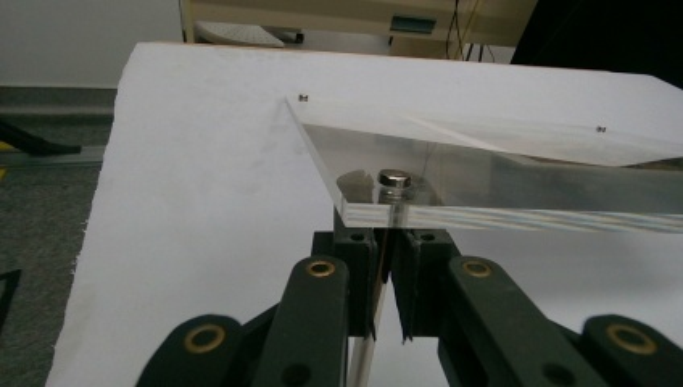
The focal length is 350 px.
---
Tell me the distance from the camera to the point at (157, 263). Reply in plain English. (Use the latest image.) About 0.163 m.
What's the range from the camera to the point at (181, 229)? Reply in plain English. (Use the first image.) Approximately 0.180 m.
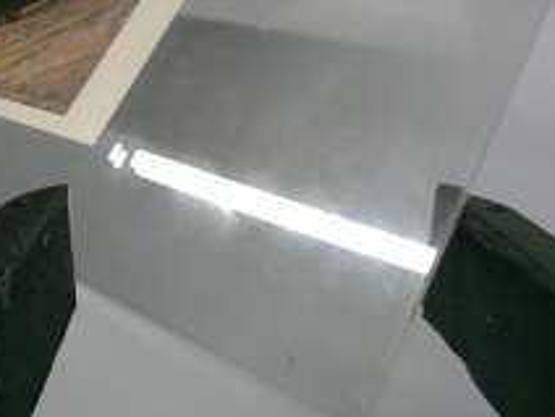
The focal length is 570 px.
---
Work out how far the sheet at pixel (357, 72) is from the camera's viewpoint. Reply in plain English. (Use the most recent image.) I'd estimate 0.213 m.
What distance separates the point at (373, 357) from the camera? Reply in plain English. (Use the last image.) 0.153 m or so.
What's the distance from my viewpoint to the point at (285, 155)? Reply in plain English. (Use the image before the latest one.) 0.243 m.
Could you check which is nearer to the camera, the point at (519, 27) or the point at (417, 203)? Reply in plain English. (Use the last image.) Going with the point at (417, 203).
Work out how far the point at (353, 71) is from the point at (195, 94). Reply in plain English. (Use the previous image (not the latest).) Around 0.167 m.
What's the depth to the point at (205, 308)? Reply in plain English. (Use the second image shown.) 0.169 m from the camera.
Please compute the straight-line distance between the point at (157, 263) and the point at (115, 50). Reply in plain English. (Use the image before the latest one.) They're about 1.285 m apart.
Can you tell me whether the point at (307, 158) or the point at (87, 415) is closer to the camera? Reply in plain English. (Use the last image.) The point at (87, 415) is closer.
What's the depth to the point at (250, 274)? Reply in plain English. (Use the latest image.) Maybe 0.173 m.
